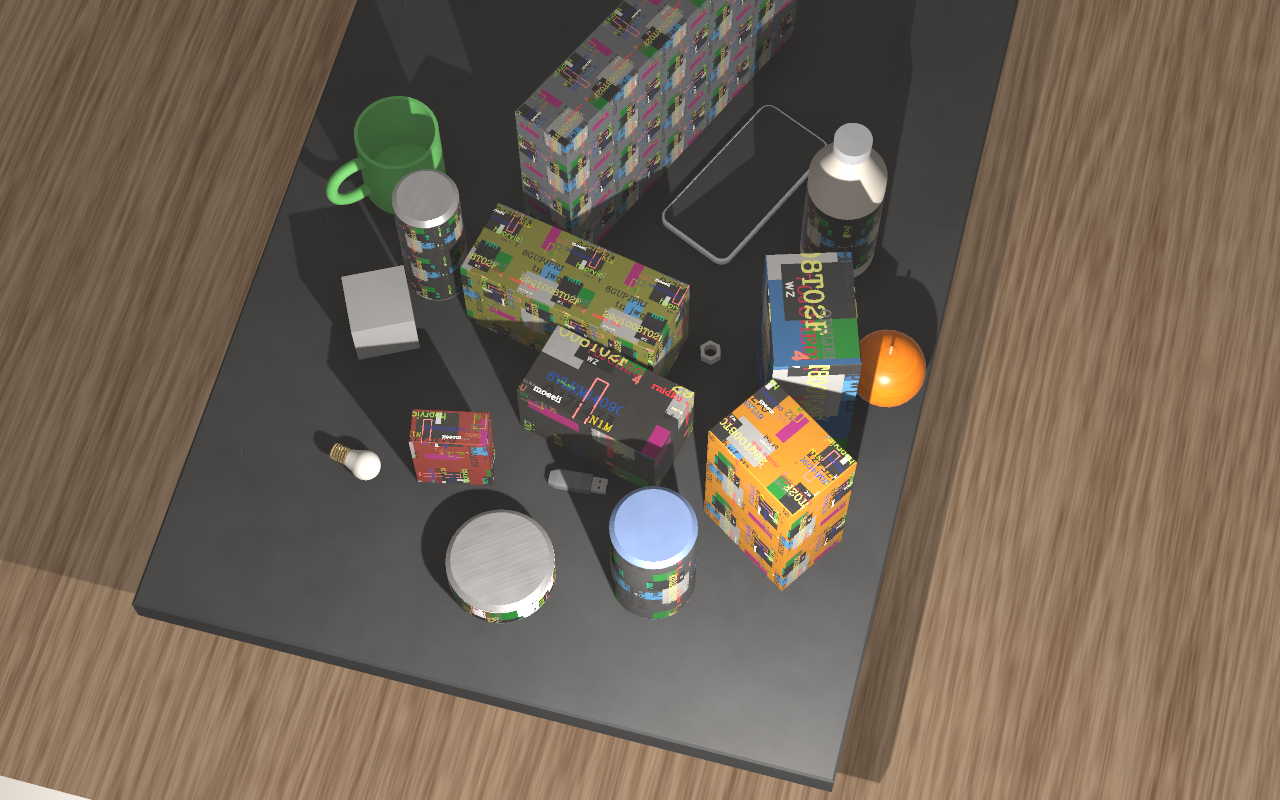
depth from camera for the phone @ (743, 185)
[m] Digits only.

1.99

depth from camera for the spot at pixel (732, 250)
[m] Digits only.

1.97

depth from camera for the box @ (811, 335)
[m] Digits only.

1.74

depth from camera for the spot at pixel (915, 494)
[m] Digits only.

2.72

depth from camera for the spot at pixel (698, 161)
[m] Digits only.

2.01

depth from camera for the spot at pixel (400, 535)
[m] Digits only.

1.87

